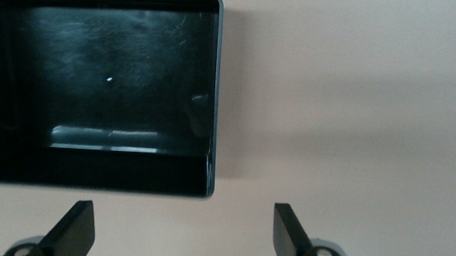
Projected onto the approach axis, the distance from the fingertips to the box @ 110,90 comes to 11 in.
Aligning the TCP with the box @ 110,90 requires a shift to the left.
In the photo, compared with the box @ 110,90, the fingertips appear lower.
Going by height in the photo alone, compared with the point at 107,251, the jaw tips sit higher.
